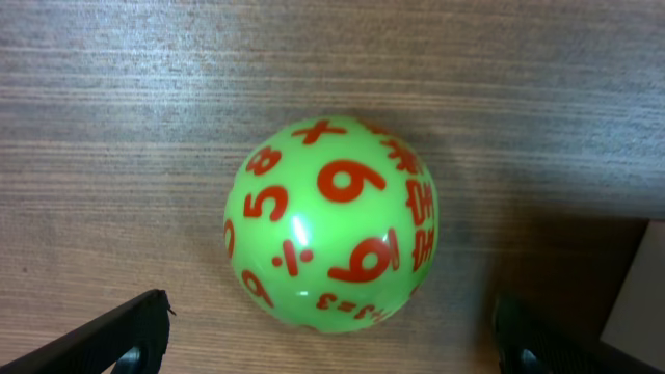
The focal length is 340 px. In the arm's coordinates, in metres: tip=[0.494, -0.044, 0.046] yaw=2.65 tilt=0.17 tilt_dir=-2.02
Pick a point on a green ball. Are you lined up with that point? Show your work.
Green ball: at (330, 214)
Spot straight below the gripper: (329, 307)
Gap right in the image ≈ 0.000 m
Gap up in the image ≈ 0.032 m
Image right, in the arm's axes = (cos(yaw), sin(yaw)) = (cos(2.65), sin(2.65)) = (-0.882, 0.472)
Image up, in the arm's axes = (-sin(yaw), cos(yaw)) = (-0.472, -0.882)
Move = gap right × image right + gap up × image up = 0.000 × (-0.882, 0.472) + 0.032 × (-0.472, -0.882) = (-0.015, -0.028) m
Goal = tip + move = (0.494, -0.044) + (-0.015, -0.028) = (0.479, -0.072) m
Distance to move = √((-0.015)² + (-0.028)²) = 0.032 m
Lined up (within 0.02 m)? 0.032 ≥ 0.02, so no
